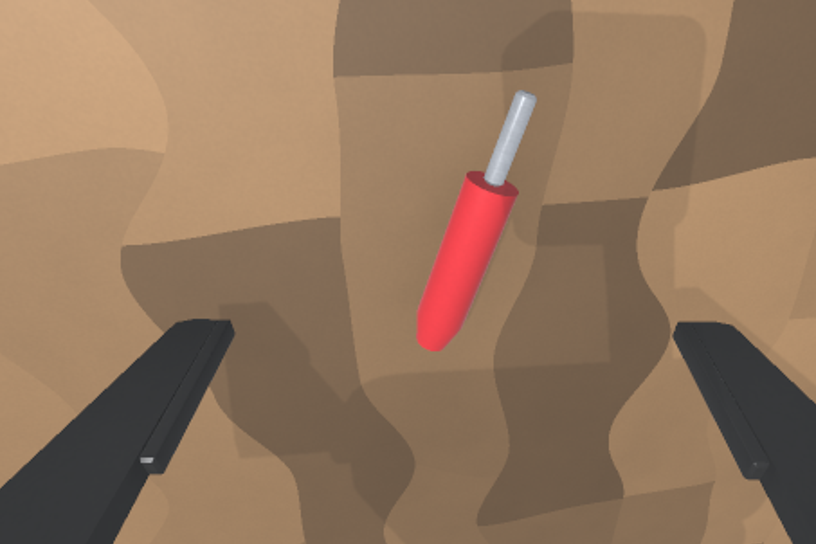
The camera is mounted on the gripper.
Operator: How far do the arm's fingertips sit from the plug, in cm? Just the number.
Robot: 1.9
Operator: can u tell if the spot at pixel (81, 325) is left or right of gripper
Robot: left
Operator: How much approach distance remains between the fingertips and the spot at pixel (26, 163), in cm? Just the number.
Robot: 0.9
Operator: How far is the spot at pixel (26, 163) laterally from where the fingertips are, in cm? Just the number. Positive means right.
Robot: -7.6
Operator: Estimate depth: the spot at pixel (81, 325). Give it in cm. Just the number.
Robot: 10.3
